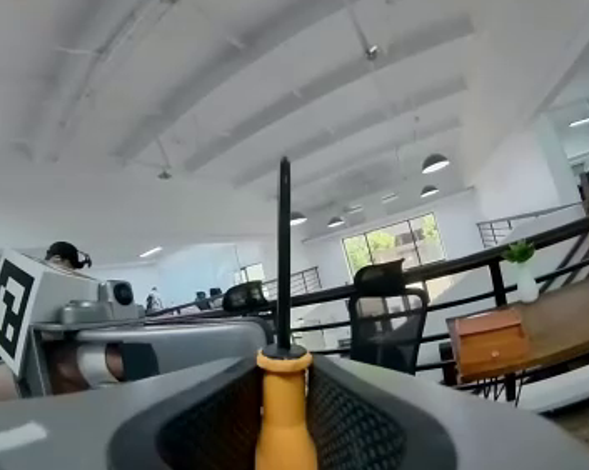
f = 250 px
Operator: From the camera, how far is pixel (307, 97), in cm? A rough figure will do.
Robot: It's roughly 387 cm from the lens.
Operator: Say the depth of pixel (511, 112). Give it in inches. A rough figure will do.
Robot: Its depth is about 117 in.
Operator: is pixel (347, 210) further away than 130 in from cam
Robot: yes
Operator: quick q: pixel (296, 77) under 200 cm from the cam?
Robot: no
